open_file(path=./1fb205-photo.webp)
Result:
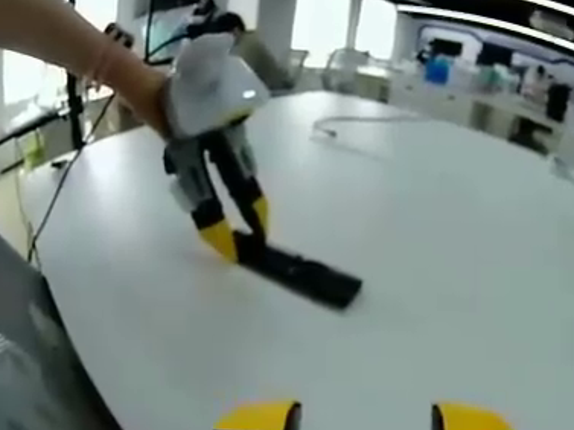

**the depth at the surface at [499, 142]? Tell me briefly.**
About 33.2 inches from the camera.

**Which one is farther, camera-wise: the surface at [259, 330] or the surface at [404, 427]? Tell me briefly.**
The surface at [259, 330] is deeper.

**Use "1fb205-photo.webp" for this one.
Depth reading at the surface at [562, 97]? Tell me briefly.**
That's 81.0 inches.

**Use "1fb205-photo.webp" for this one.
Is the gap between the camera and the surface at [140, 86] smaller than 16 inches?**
yes

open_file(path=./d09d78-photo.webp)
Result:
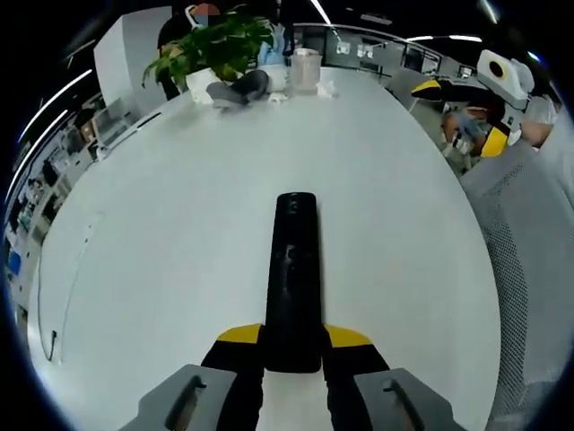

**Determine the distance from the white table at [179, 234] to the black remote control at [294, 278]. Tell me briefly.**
Estimated: 5.4 inches.

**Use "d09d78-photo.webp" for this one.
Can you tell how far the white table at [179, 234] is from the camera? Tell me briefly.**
6.8 inches or so.

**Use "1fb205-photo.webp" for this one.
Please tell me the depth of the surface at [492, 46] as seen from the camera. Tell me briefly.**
About 146.6 inches from the camera.

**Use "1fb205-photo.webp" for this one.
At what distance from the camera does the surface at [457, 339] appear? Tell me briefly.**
The surface at [457, 339] sits about 8.9 inches away.

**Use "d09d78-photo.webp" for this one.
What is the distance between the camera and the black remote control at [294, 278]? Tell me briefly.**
About 4.7 inches from the camera.

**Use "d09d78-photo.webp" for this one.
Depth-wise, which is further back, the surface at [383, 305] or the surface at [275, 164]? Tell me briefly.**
the surface at [275, 164]

